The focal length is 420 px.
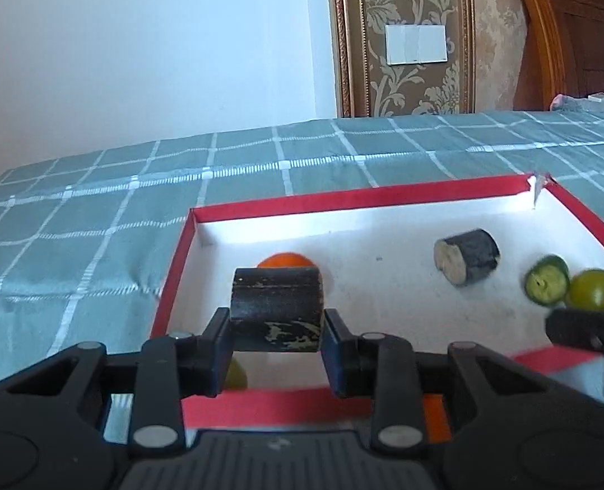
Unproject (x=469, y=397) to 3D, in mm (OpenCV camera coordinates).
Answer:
(34, 31, 76)

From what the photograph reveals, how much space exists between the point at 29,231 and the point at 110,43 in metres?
0.491

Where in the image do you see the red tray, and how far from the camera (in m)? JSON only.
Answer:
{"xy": [346, 199], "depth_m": 0.336}

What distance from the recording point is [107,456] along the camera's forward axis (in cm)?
5.3

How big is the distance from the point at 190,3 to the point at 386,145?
0.511m

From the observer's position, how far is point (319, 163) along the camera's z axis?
1.569 feet

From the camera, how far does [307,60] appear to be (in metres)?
0.852

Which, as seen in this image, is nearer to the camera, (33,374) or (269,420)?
(33,374)

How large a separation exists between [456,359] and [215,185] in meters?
0.392

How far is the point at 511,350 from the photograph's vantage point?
0.724 ft

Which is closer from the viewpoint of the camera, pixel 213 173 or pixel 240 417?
pixel 240 417

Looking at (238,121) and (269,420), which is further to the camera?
(238,121)

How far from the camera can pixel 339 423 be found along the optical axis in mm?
191

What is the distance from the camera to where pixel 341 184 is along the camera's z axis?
16.97 inches

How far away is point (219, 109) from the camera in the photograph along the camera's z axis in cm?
82.9

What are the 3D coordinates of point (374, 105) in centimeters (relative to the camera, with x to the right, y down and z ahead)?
(16.1, -30.2, 86.7)

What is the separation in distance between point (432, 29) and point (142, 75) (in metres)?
0.649

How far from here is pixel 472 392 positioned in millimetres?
76
